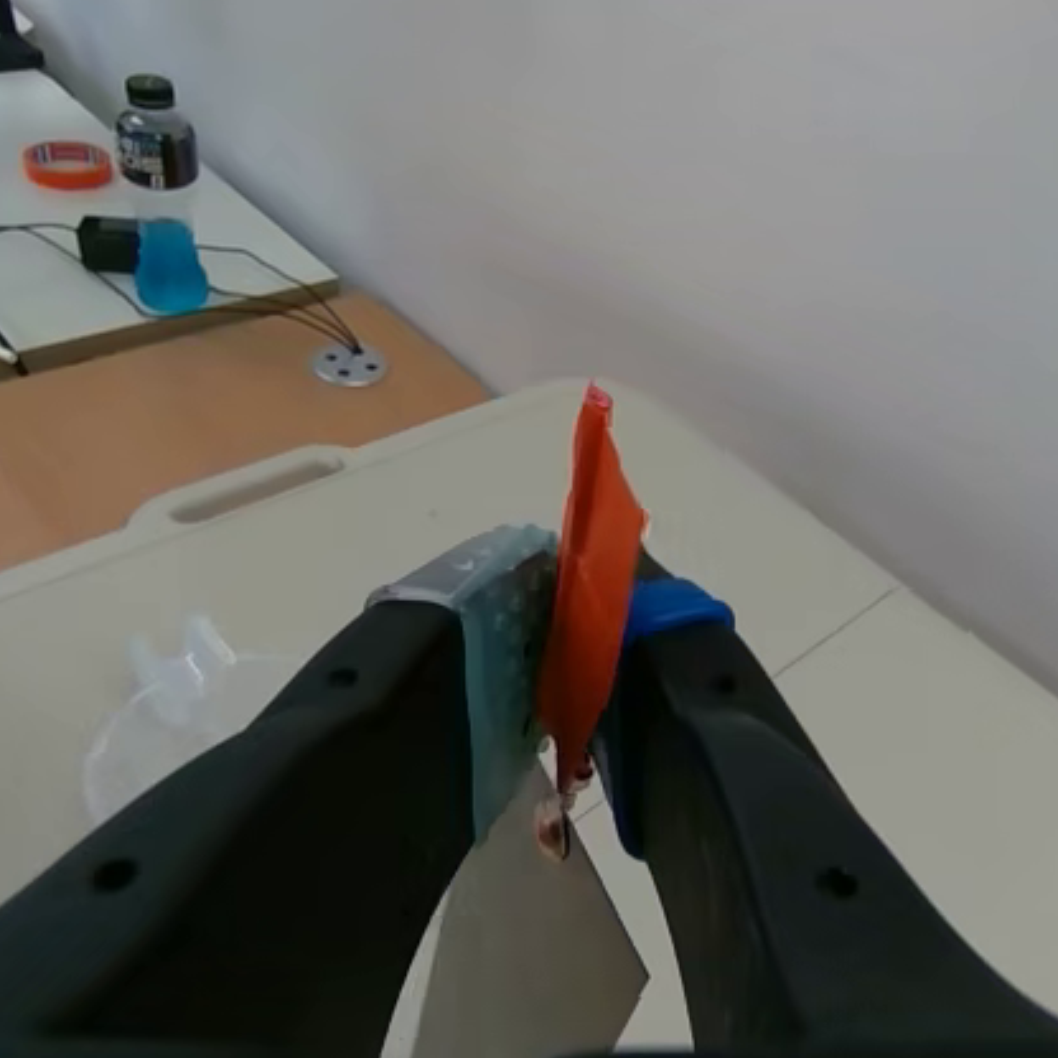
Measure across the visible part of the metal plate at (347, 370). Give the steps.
True span ~ 7.2 cm
Edges: (314, 366), (385, 366)
Span in pixels = 385 - 314 = 71 px
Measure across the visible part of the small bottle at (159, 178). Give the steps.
True span ~ 23.0 cm
Edges: (151, 73), (170, 312)
Span in pixels = sqrt((170 - 151)**2 + (312 - 73)**2) = 240 px
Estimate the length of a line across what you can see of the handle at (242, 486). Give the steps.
True span ~ 12.7 cm
Edges: (131, 526), (345, 451)
Span in pixels = sqrt((345 - 131)**2 + (526 - 451)**2) = 227 px
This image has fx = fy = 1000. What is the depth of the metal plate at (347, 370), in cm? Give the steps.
Distance = focal length * true span / span in pixels = 1000 * 7.2 / 71 = 101.4 cm
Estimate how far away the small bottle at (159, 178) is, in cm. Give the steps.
Distance = focal length * true span / span in pixels = 1000 * 23.0 / 240 = 95.8 cm
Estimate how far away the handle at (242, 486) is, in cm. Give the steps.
Distance = focal length * true span / span in pixels = 1000 * 12.7 / 227 = 55.9 cm
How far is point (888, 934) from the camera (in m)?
0.062
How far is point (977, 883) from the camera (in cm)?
47.5
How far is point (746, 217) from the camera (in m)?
0.766
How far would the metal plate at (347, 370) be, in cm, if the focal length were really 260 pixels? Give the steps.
Distance = focal length * true span / span in pixels = 260 * 7.2 / 71 = 26.4 cm
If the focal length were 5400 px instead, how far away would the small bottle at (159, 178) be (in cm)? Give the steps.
Distance = focal length * true span / span in pixels = 5400 * 23.0 / 240 = 517.5 cm
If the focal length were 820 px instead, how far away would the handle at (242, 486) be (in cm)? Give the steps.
Distance = focal length * true span / span in pixels = 820 * 12.7 / 227 = 45.9 cm
